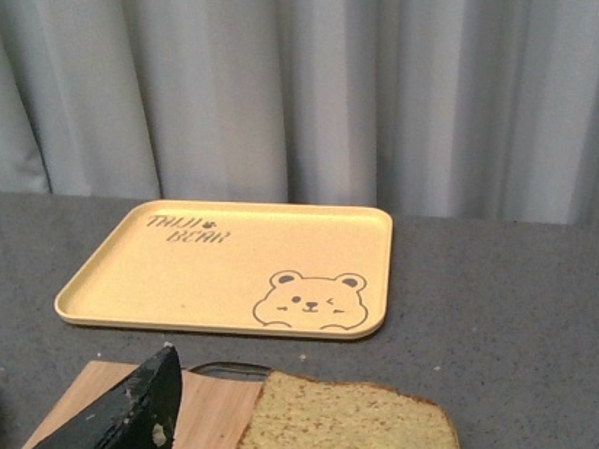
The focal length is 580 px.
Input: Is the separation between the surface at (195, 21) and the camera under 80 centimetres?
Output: yep
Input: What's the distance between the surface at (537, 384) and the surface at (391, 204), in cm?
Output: Somewhere around 35.0 centimetres.
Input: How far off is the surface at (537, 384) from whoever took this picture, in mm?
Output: Looks like 445 millimetres.
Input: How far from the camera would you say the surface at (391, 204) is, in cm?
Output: Maybe 75.0 centimetres.
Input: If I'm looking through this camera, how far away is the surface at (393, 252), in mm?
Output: Around 637 millimetres.
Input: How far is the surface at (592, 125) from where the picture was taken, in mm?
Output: Around 609 millimetres.
